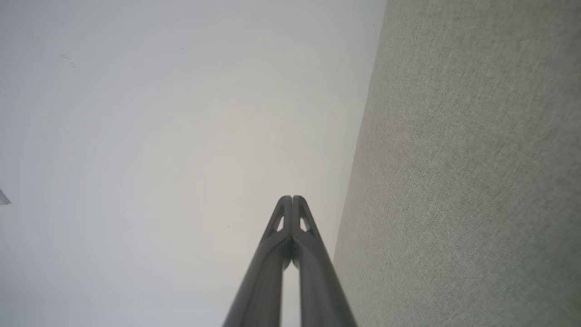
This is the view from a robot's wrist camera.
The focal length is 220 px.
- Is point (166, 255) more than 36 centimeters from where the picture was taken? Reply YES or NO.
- YES
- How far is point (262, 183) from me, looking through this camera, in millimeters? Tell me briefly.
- The distance from the camera to point (262, 183) is 637 millimeters.
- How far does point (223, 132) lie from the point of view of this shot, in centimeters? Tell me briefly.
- The camera sees point (223, 132) at a depth of 57.7 centimeters.
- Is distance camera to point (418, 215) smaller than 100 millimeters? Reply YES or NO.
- NO
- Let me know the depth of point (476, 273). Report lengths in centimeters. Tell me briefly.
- From where the picture was taken, point (476, 273) is about 14.5 centimeters away.
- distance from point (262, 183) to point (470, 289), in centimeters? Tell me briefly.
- The vector from point (262, 183) to point (470, 289) has a length of 52.9 centimeters.
